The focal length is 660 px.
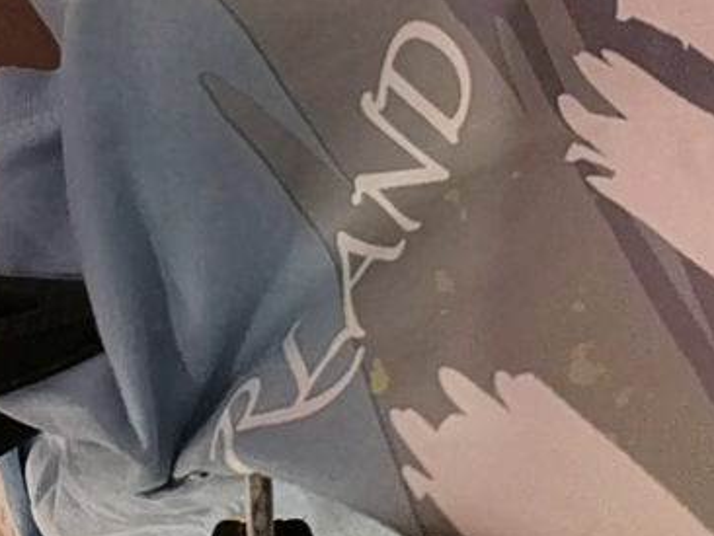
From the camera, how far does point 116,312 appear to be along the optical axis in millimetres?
103

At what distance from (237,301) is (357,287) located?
0.020 m

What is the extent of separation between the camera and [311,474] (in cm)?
11.0

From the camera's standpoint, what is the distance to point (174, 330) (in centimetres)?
10.6

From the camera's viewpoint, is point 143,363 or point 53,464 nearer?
point 143,363

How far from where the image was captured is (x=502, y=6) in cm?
9.5

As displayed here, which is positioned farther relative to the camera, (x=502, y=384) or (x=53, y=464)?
(x=53, y=464)

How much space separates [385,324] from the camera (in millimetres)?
108

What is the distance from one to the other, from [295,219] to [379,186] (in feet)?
0.049

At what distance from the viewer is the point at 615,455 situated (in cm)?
10.1

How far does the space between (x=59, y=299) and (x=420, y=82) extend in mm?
73

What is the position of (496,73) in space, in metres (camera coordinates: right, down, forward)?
(0.022, -0.029, 0.097)

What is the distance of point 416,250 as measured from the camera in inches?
4.16

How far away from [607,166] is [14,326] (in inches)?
3.82

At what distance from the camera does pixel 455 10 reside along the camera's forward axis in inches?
3.83

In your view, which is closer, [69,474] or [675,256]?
[675,256]

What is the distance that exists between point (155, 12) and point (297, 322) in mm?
59

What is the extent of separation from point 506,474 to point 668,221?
0.049m

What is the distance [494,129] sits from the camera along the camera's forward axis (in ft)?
0.326

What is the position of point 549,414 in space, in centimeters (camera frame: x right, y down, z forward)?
(3.2, 2.4, 10.4)

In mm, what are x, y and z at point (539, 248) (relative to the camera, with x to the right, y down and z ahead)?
(28, -3, 100)
